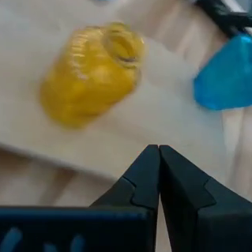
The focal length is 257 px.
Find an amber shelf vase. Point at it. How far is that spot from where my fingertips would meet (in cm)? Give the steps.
Where the fingertips would meet: at (162, 156), depth ≈ 11.0 cm
Amber shelf vase: at (91, 74), depth ≈ 17.2 cm
Ahead = object depth - fingertip depth = 17.2 - 11.0 = 6.2 cm
Right of the fingertips ≈ -4.2 cm
Down from the fingertips ≈ -4.4 cm
Straight-line distance = √(ahead² + right² + down²) = √(6.2² + (-4.2)² + (-4.4)²) = 8.7 cm
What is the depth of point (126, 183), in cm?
7.0
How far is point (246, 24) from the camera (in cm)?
56.2
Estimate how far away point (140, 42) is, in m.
0.189
